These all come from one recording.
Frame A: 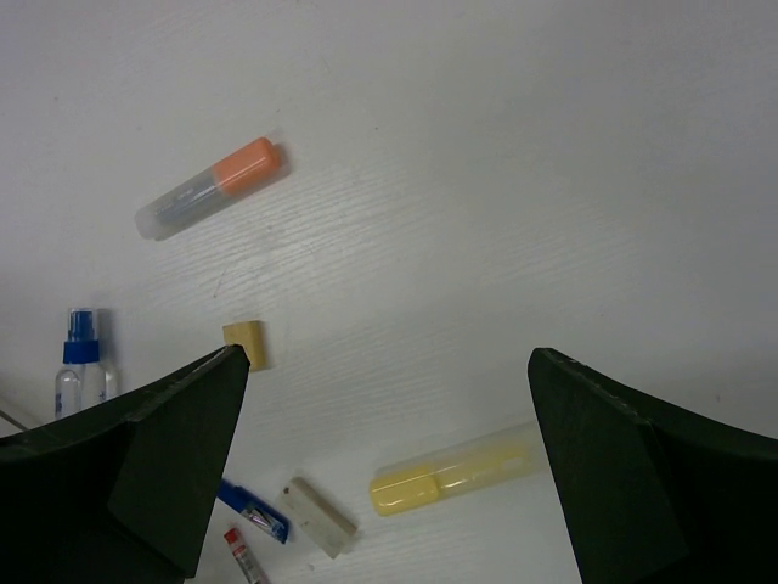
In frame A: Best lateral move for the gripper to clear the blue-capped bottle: right.
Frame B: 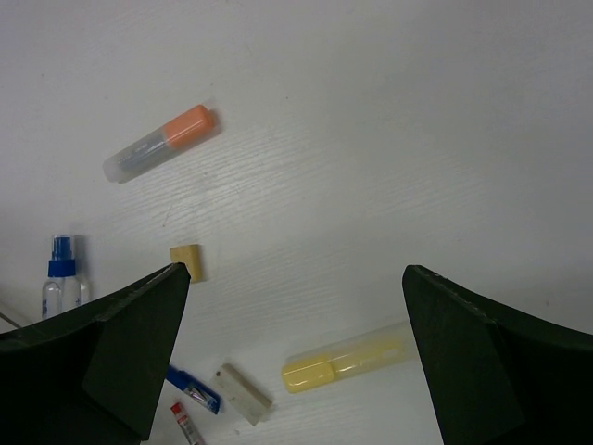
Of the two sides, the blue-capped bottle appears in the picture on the left.
